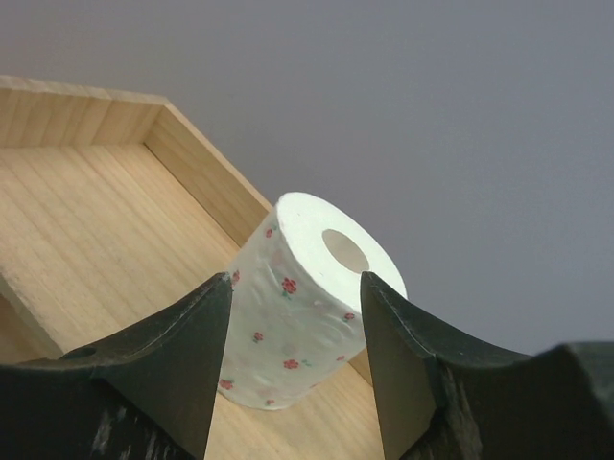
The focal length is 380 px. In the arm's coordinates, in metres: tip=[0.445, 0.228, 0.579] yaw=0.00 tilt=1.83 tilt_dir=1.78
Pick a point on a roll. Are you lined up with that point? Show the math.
Roll: pixel (295, 330)
Going straight down, the gripper lands at: (148, 438)
Error right in the image: about 0.036 m
Error up in the image: about 0.035 m
Image right, in the arm's axes = (cos(yaw), sin(yaw)) = (cos(0.00), sin(0.00)) = (1.000, 0.000)
Image up, in the arm's axes = (-sin(yaw), cos(yaw)) = (0.000, 1.000)
Move = error right * image right + error up * image up = 0.036 * (1.000, 0.000) + 0.035 * (0.000, 1.000) = (0.036, 0.035) m
Target = tip + move = (0.445, 0.228) + (0.036, 0.035) = (0.481, 0.263) m
Length of the move = sqrt(0.036^2 + 0.035^2) = 0.050 m
Lined up (within 0.02 m)? 0.050 >= 0.02, so no
